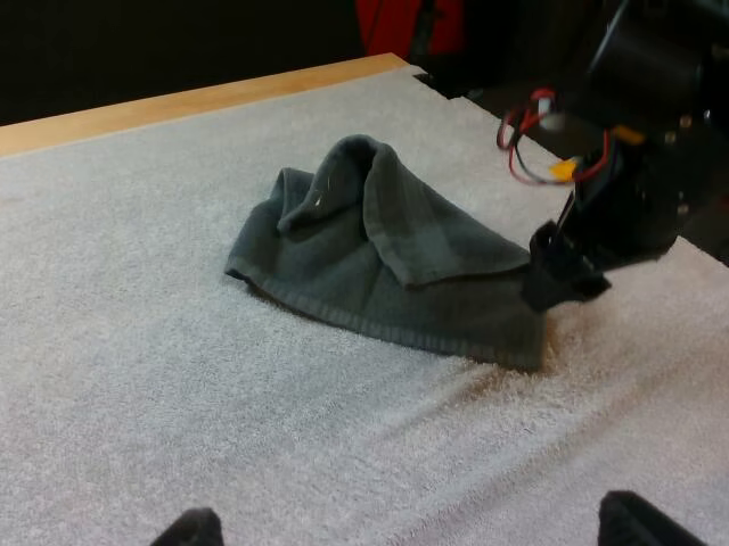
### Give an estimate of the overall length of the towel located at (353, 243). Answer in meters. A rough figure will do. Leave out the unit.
0.28

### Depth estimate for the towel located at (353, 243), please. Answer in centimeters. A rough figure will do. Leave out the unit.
62

